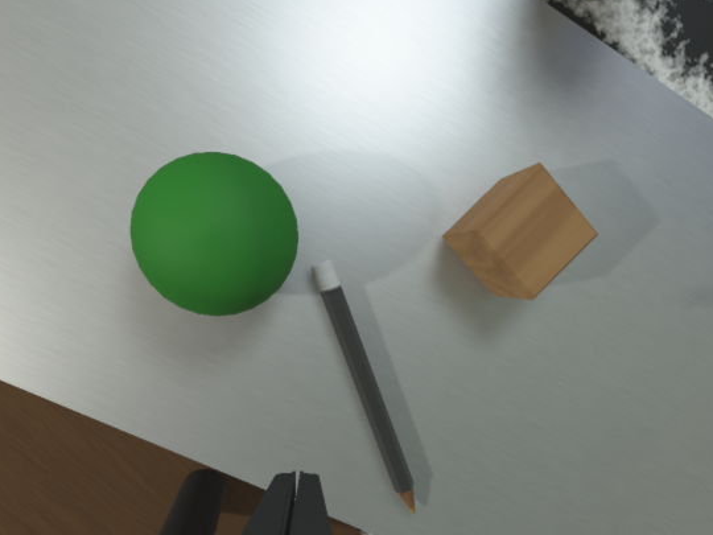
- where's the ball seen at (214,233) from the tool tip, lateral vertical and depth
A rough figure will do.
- Left: 4 centimetres, then up: 5 centimetres, then forward: 8 centimetres.
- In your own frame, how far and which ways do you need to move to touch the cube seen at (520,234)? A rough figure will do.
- Right: 9 centimetres, then up: 4 centimetres, then forward: 12 centimetres.
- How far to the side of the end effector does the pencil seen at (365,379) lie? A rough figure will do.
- Right: 2 centimetres.
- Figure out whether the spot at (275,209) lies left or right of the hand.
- Left.
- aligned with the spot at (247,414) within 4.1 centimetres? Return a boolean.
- False
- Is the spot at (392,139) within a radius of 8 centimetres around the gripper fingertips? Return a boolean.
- False
